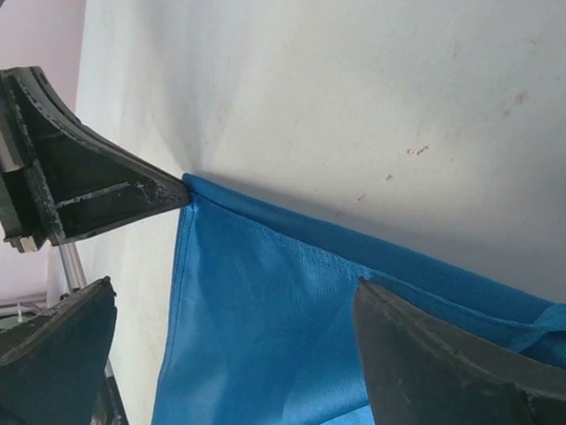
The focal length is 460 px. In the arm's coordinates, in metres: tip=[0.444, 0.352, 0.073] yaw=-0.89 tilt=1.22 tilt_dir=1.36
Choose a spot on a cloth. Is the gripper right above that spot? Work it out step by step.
Cloth: pixel (262, 419)
Spot straight below the gripper: (346, 274)
Error right in the image ≈ -0.055 m
Error up in the image ≈ -0.081 m
Image right, in the arm's axes = (cos(yaw), sin(yaw)) = (cos(-0.89), sin(-0.89)) = (0.629, -0.777)
Image up, in the arm's axes = (-sin(yaw), cos(yaw)) = (0.777, 0.629)
Move = error right × image right + error up × image up = -0.055 × (0.629, -0.777) + (-0.081) × (0.777, 0.629) = (-0.098, -0.008) m
Goal = tip + move = (0.444, 0.352) + (-0.098, -0.008) = (0.346, 0.344) m
Distance to move = √((-0.098)² + (-0.008)²) = 0.098 m
Lined up (within 0.02 m)? 0.098 ≥ 0.02, so no
